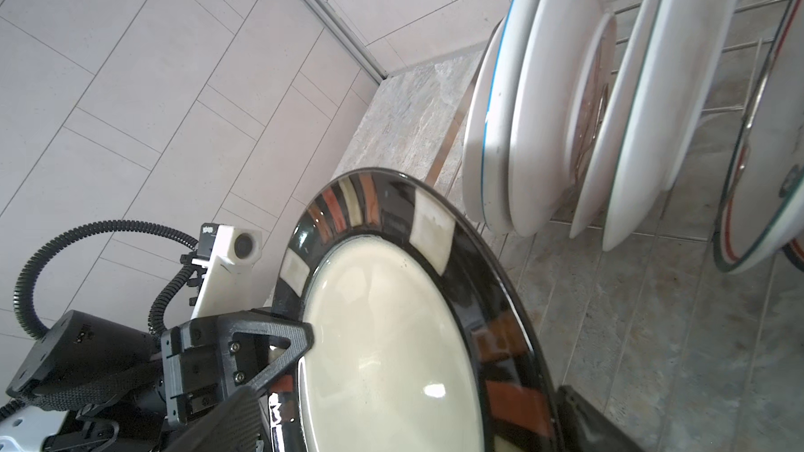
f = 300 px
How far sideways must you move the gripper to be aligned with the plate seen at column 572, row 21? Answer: Laterally, the plate seen at column 572, row 21 lies away from the gripper tips by 10.3 centimetres to the right.
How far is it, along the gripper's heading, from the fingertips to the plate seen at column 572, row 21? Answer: The plate seen at column 572, row 21 lies ahead of the gripper tips, along the gripper axis, by 14.2 centimetres.
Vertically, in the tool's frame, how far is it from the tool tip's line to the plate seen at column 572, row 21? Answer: The vertical component of the plate seen at column 572, row 21's offset from the gripper axis, in the wrist image, is 11.0 centimetres up.
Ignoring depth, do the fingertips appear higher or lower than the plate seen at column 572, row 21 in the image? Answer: The fingertips are lower in the image.
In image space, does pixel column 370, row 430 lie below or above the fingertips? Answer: In the picture, pixel column 370, row 430 is below the fingertips.
